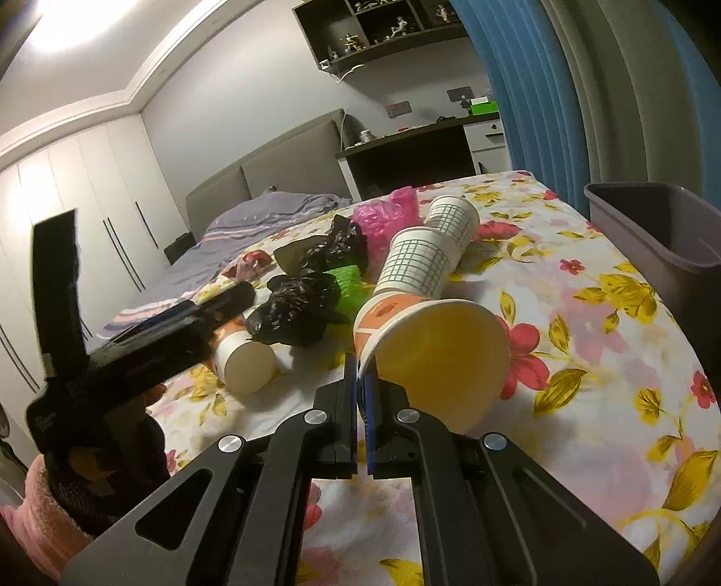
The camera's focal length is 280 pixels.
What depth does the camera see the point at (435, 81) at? 1.452 m, roughly.
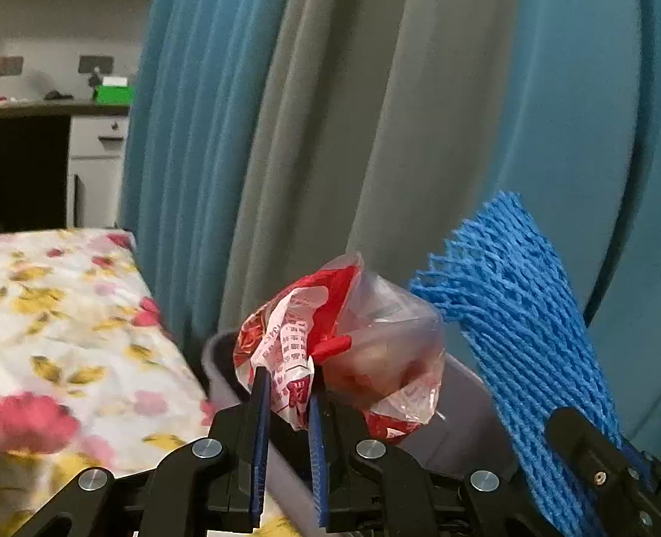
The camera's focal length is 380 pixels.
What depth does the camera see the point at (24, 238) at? 0.396 m, roughly.
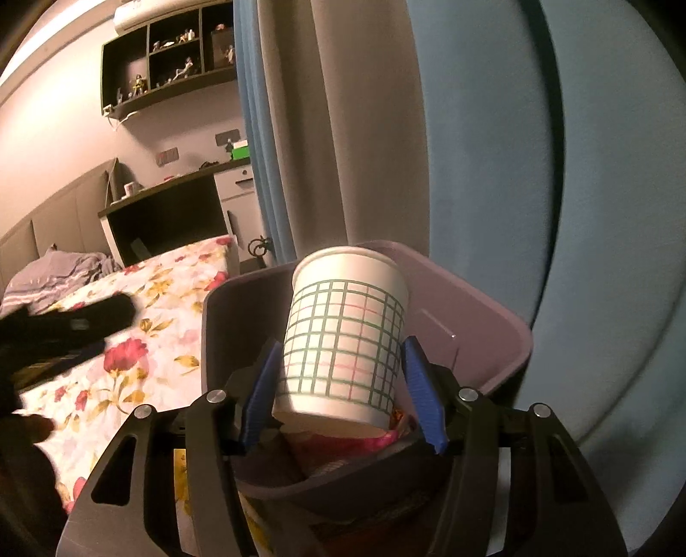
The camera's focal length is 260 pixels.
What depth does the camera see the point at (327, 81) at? 0.247 m, roughly.
